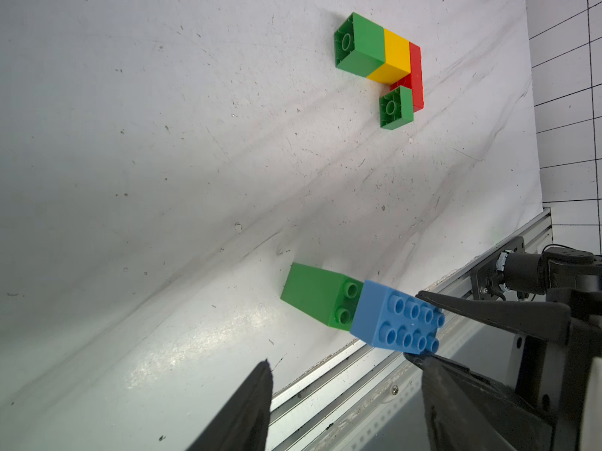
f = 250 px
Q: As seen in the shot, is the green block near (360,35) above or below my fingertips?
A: above
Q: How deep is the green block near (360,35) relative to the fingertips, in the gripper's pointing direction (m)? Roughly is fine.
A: 0.22
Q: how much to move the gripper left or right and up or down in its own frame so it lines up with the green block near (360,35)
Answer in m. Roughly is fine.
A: 0.02 to the right, then 0.13 up
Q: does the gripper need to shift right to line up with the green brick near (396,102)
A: yes
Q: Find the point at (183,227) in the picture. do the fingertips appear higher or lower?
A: lower
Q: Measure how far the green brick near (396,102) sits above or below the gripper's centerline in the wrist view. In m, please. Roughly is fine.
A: 0.08 up
